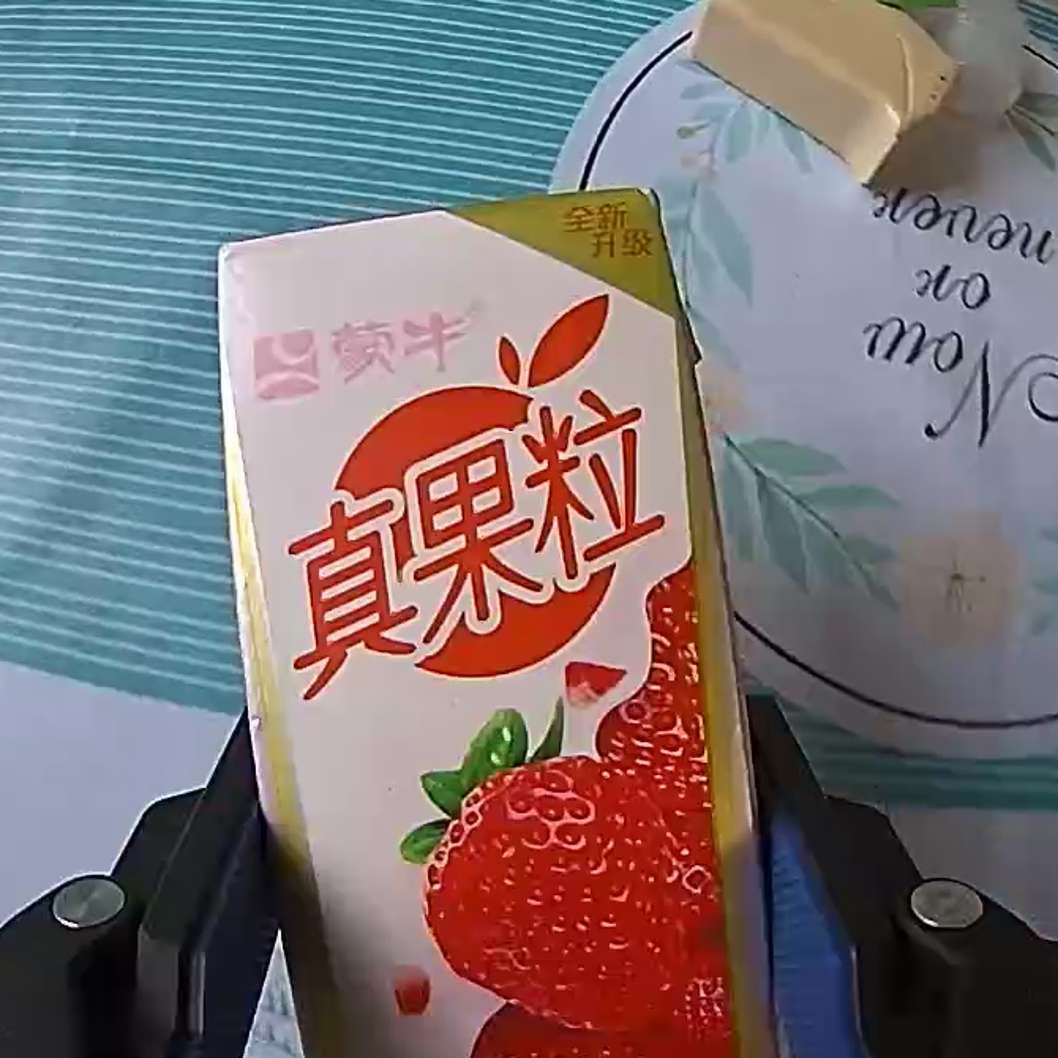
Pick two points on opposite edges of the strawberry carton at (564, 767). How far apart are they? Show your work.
Physical span ≈ 4.8 cm
Opposite edges: (265, 807), (745, 743)
Apparent span = sqrt((745 - 265)^2 + (807 - 743)^2) = 484 px
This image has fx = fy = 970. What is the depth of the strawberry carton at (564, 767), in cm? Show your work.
Depth = focal length * physical span / apparent span = 970 * 4.8 / 484 = 9.6 cm
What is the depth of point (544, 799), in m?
0.090
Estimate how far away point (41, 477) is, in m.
0.183
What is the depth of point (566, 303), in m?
0.098
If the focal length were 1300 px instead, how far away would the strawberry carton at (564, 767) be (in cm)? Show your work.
Depth = focal length * physical span / apparent span = 1300 * 4.8 / 484 = 12.9 cm
